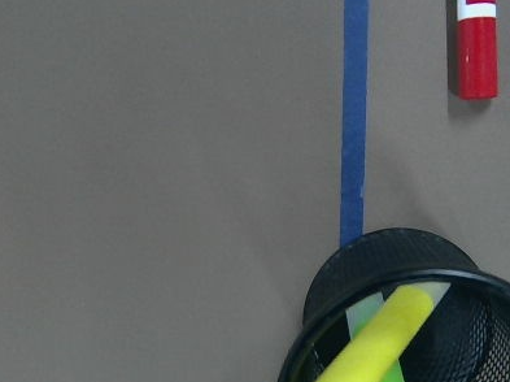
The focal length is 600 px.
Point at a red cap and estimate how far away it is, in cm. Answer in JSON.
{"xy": [475, 31], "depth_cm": 23.6}
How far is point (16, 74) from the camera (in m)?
0.255
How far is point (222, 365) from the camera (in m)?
0.267
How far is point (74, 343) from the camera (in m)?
0.268
